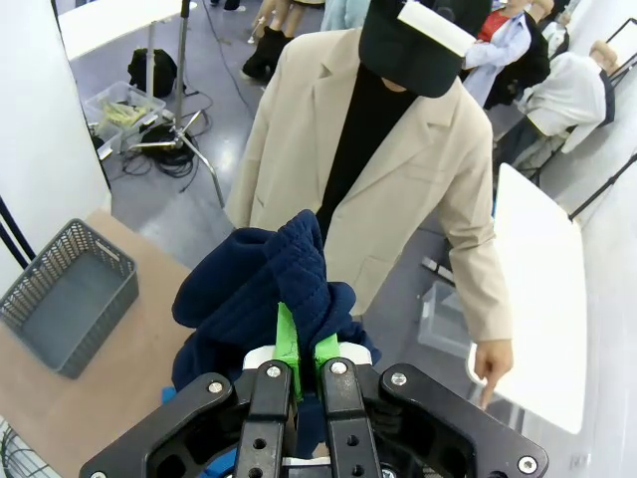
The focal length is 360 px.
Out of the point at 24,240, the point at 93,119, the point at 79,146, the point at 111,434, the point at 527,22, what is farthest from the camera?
the point at 93,119

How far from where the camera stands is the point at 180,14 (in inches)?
61.72

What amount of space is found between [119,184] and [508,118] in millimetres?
3595

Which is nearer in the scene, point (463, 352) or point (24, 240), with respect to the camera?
point (24, 240)

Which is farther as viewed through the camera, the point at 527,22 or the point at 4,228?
the point at 527,22

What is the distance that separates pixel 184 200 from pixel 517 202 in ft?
5.898

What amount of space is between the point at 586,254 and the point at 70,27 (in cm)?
333.9

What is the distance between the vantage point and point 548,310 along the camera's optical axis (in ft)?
3.937

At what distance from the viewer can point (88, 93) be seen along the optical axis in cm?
228.8

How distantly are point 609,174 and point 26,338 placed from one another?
11.025ft

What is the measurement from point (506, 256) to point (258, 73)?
8.243ft

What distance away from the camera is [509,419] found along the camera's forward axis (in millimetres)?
1886

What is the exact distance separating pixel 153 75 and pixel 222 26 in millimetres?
1564

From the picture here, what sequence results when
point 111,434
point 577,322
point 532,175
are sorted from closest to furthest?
point 111,434, point 577,322, point 532,175

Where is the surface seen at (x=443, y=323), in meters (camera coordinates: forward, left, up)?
(2.086, -0.763, -0.443)

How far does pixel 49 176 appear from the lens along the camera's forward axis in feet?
3.889

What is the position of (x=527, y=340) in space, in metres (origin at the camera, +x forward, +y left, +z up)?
(1.086, -0.724, -0.311)

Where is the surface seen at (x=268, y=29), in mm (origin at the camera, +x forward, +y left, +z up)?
(2573, 403, 1802)

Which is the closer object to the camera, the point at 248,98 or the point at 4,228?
the point at 4,228

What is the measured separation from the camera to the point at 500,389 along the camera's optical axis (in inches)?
37.39

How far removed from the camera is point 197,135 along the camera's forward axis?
7.727 feet

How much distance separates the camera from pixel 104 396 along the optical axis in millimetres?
649

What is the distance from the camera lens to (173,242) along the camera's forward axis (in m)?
1.881
